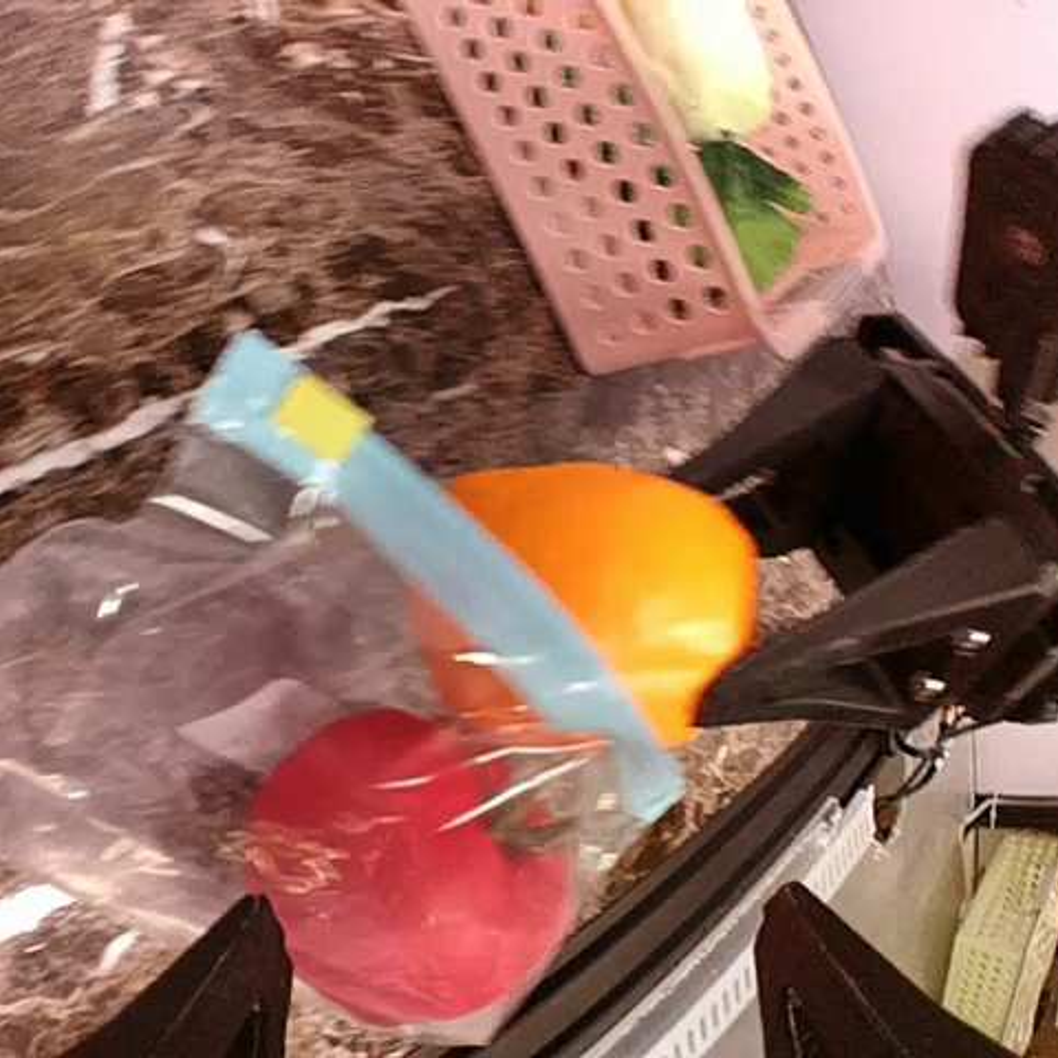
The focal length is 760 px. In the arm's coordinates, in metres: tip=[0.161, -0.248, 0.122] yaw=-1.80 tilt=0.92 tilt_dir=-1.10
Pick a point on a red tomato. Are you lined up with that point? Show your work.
Red tomato: pixel (417, 924)
Going straight down, the gripper lands at: (276, 826)
Offset right in the picture ≈ 0.014 m
Offset up in the picture ≈ -0.017 m
Picture right, in the arm's axes = (cos(yaw), sin(yaw)) = (cos(-1.80), sin(-1.80)) = (-0.227, -0.974)
Picture up, in the arm's axes = (-sin(yaw), cos(yaw)) = (0.974, -0.227)
Move = offset right × picture right + offset up × picture up = 0.014 × (-0.227, -0.974) + (-0.017) × (0.974, -0.227) = (-0.020, -0.010) m
Target = tip + move = (0.161, -0.248) + (-0.020, -0.010) = (0.141, -0.258) m
Length of the move = √((-0.020)² + (-0.010)²) = 0.022 m
Lined up (within 0.02 m)? 0.022 ≥ 0.02, so no
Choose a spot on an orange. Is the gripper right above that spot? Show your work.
Orange: pixel (651, 563)
Going straight down, the gripper lands at: (276, 826)
Offset right in the picture ≈ 0.041 m
Offset up in the picture ≈ 0.053 m
Picture right, in the arm's axes = (cos(yaw), sin(yaw)) = (cos(-1.80), sin(-1.80)) = (-0.227, -0.974)
Picture up, in the arm's axes = (-sin(yaw), cos(yaw)) = (0.974, -0.227)
Move = offset right × picture right + offset up × picture up = 0.041 × (-0.227, -0.974) + 0.053 × (0.974, -0.227) = (0.042, -0.052) m
Target = tip + move = (0.161, -0.248) + (0.042, -0.052) = (0.203, -0.300) m
Length of the move = √(0.042² + (-0.052)²) = 0.067 m
Lined up (within 0.02 m)? 0.067 ≥ 0.02, so no
